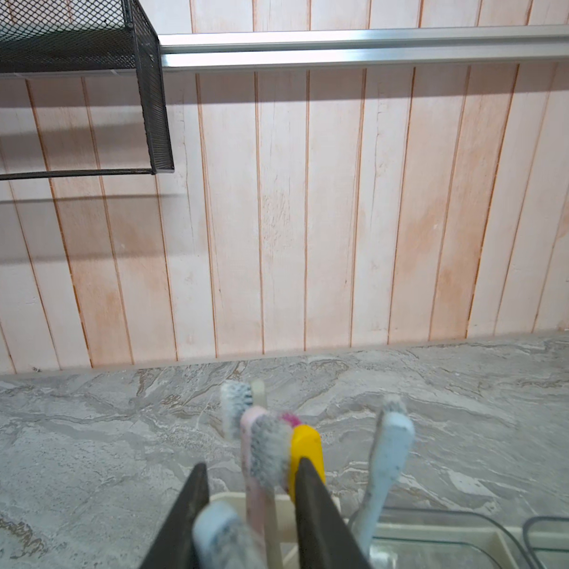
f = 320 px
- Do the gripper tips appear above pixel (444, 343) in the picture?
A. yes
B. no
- B. no
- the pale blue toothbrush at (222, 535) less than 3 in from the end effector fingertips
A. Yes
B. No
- A. Yes
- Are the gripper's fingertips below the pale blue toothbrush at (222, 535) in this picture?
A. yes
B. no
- B. no
